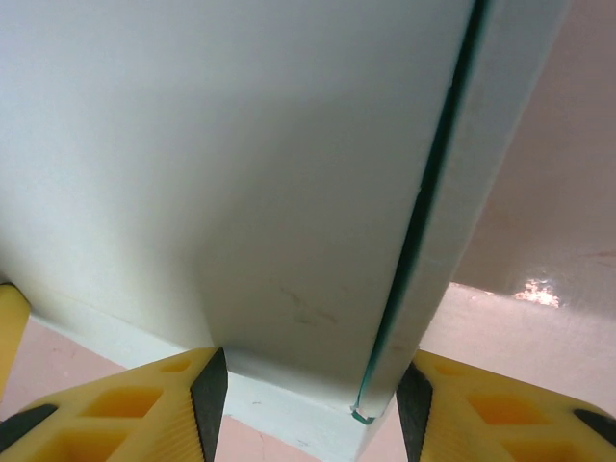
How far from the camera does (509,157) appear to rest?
0.091 meters

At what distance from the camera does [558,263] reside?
0.315ft

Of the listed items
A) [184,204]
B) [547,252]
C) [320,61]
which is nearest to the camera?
[320,61]

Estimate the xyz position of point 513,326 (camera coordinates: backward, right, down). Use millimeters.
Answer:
(-107, 59, 27)

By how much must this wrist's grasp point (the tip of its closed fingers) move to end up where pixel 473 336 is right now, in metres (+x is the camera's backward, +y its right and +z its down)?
(-0.019, 0.049, -0.002)

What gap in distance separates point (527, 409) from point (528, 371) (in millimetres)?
54

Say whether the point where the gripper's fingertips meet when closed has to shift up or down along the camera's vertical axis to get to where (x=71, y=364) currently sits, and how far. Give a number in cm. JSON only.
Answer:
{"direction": "down", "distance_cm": 4.1}

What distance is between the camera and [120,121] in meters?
0.069

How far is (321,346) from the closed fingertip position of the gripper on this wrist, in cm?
1.2

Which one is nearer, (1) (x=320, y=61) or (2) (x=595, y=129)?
(1) (x=320, y=61)

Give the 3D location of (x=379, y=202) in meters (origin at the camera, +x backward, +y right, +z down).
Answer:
(-0.061, 0.012, -0.005)

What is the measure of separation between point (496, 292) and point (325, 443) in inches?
2.74

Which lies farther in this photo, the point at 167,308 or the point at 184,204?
the point at 167,308

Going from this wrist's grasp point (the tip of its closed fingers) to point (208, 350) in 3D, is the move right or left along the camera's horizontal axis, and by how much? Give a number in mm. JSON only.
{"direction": "left", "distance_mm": 24}

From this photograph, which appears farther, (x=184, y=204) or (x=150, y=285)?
(x=150, y=285)

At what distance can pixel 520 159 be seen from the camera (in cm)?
9.0

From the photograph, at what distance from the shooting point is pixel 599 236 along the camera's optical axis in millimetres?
90

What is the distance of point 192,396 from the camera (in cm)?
7.2

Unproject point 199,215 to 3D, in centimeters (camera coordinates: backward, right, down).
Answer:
(-7.6, -2.1, -0.3)

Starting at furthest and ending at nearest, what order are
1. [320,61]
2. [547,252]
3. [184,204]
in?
[547,252]
[184,204]
[320,61]

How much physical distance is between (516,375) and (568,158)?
6.6cm

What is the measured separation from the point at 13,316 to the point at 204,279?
3.11 inches

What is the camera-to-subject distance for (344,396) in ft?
0.310

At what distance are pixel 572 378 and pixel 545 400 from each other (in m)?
0.055

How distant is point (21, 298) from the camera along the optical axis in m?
0.126

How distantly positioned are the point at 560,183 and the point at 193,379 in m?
0.093

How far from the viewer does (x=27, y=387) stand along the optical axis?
246mm
